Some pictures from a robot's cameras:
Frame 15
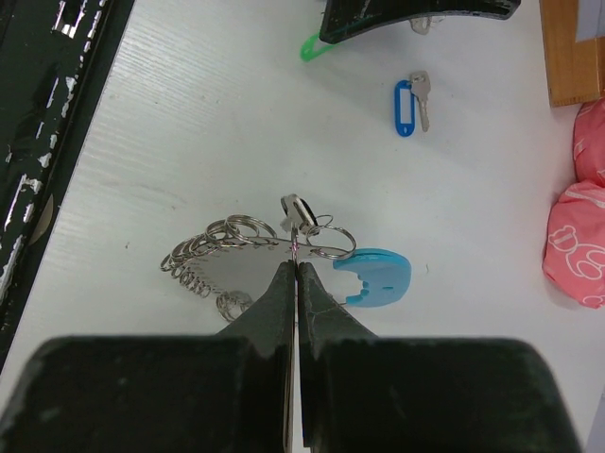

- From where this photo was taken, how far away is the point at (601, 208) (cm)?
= 37.4
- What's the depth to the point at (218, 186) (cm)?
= 26.7
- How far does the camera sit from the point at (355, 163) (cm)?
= 31.1
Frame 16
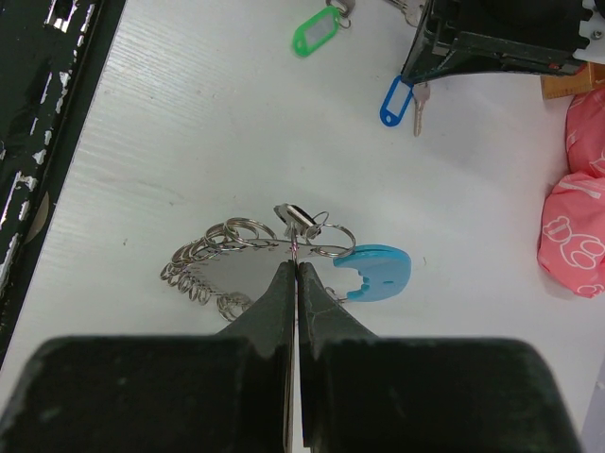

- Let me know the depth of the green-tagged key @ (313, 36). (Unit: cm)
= 28.2
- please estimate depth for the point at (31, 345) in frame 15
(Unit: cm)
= 23.2
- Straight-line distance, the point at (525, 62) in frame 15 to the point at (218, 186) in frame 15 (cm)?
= 34.5
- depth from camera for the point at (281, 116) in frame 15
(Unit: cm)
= 28.0
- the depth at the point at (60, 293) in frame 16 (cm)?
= 23.2
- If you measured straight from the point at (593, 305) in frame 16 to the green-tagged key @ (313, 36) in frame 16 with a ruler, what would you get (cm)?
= 51.4
